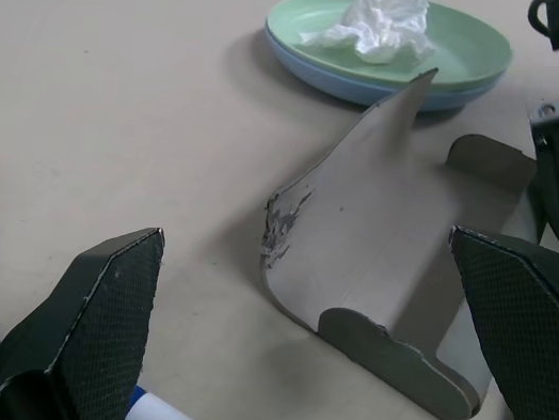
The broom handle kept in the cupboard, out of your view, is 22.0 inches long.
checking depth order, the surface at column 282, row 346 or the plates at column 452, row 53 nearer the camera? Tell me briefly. The surface at column 282, row 346 is nearer the lens.
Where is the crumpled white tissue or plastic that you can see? It is on top of the stacked dishes.
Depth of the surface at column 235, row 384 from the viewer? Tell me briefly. 0.141 m.
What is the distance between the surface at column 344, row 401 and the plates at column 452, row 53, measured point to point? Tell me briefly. About 0.296 m apart.
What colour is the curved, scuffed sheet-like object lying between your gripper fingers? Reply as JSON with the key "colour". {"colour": "grey"}
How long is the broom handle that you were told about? 22.0 inches
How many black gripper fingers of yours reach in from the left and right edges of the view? Two fingers
